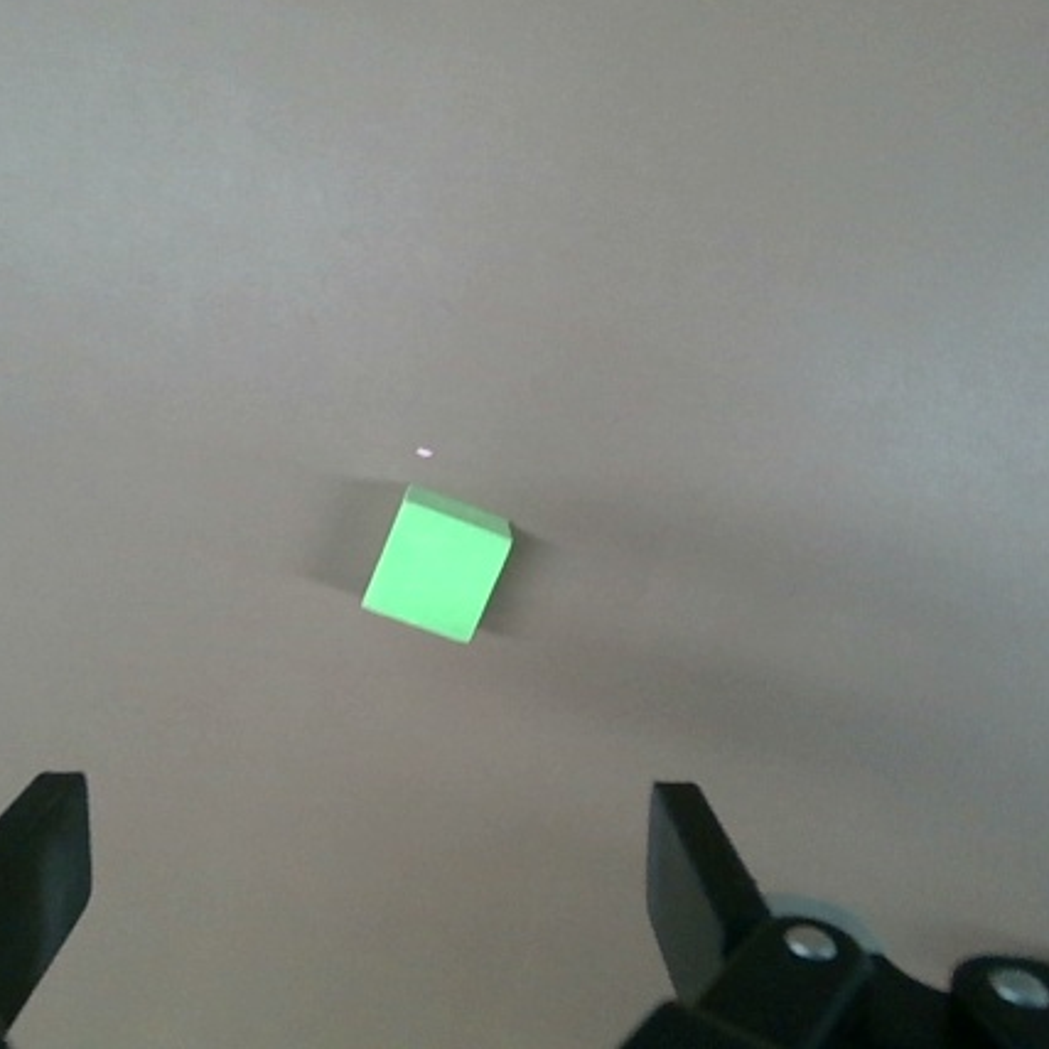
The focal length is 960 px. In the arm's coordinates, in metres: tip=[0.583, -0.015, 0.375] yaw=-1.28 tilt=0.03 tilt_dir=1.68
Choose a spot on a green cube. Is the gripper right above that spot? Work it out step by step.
Green cube: at (448, 546)
Where the gripper would land: (431, 538)
Error right in the picture ≈ 0.009 m
Error up in the picture ≈ -0.005 m
Picture right, in the arm's axes = (cos(yaw), sin(yaw)) = (cos(-1.28), sin(-1.28)) = (0.287, -0.958)
Picture up, in the arm's axes = (-sin(yaw), cos(yaw)) = (0.958, 0.287)
Move = error right * picture right + error up * picture up = 0.009 * (0.287, -0.958) + (-0.005) * (0.958, 0.287) = (-0.002, -0.010) m
New position = tip + move = (0.583, -0.015) + (-0.002, -0.010) = (0.581, -0.025) m
Length of the move = sqrt((-0.002)^2 + (-0.010)^2) = 0.010 m
Lined up (within 0.02 m)? 0.010 < 0.02, so yes
